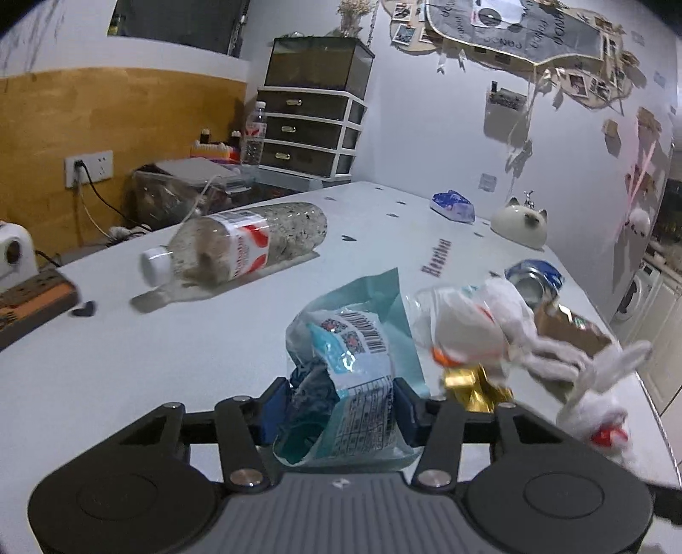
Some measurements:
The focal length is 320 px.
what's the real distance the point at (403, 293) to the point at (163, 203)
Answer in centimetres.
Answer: Straight line: 76.1 centimetres.
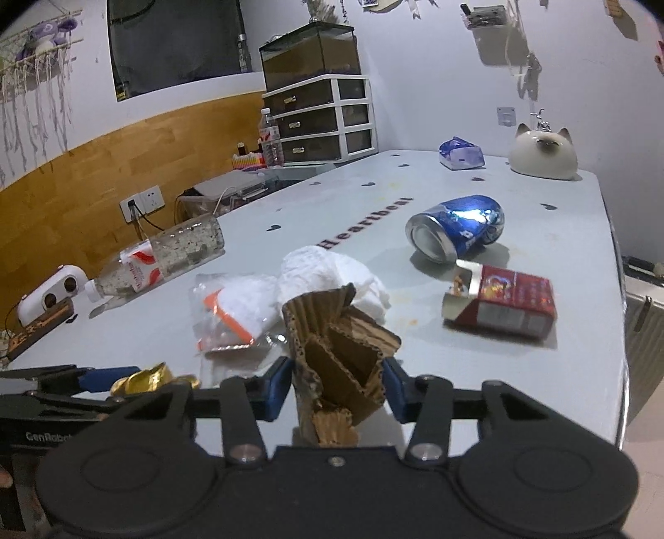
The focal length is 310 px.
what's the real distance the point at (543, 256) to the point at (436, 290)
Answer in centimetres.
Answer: Straight line: 14.4 centimetres.
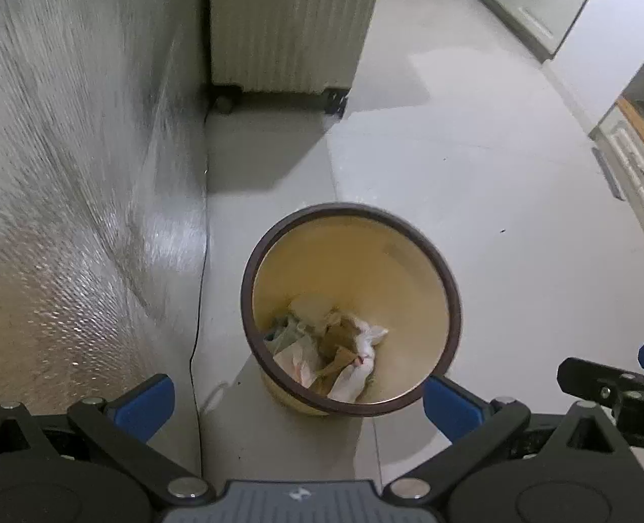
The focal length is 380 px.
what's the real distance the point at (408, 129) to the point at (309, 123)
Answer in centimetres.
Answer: Straight line: 26.9 centimetres.
